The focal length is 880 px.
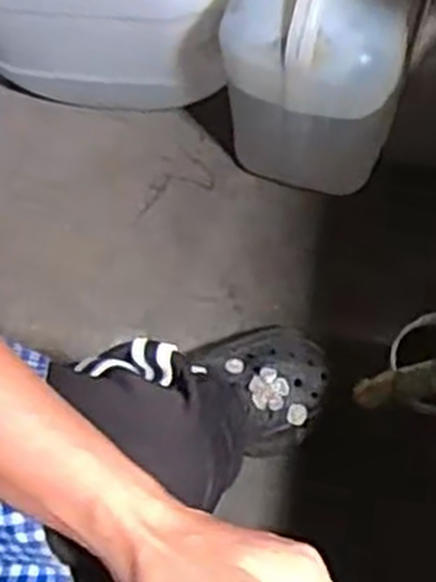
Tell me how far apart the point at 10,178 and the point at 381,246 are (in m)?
0.397

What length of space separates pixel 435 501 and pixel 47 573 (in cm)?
45.5

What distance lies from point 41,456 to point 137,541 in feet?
0.174

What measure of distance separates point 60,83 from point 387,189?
1.165 ft

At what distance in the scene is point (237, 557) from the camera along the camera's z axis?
0.370 m

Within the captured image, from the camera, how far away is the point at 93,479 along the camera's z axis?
0.384m

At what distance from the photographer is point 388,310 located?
0.891m

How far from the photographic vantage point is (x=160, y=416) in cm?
45.8

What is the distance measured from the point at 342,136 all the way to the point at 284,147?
65 mm

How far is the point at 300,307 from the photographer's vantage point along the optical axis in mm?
909

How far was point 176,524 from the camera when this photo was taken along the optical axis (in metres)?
0.381

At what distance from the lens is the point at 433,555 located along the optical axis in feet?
2.598

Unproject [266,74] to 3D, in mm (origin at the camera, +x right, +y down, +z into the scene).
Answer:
(39, -175, 702)

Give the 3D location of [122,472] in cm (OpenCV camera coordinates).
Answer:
(-3.8, 7.3, 39.1)

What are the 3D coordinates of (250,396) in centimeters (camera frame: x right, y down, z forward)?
(3.0, 9.0, 79.7)

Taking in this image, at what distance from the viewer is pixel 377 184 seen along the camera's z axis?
3.005 ft

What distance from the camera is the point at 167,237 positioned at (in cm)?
92.2

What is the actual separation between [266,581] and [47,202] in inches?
25.66
